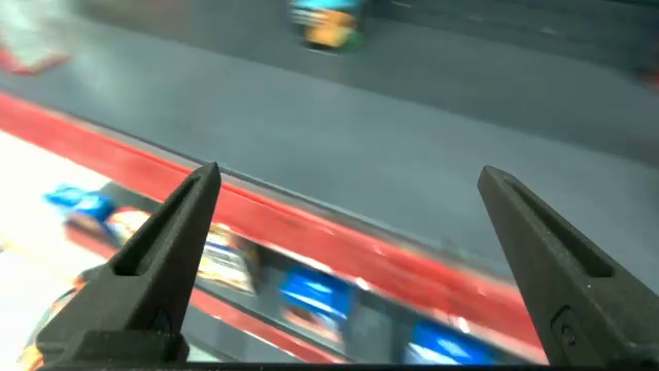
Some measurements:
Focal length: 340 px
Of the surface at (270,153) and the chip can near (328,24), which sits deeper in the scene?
chip can near (328,24)
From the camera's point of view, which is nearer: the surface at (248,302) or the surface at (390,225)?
surface at (390,225)
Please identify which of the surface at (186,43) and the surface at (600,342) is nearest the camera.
surface at (600,342)
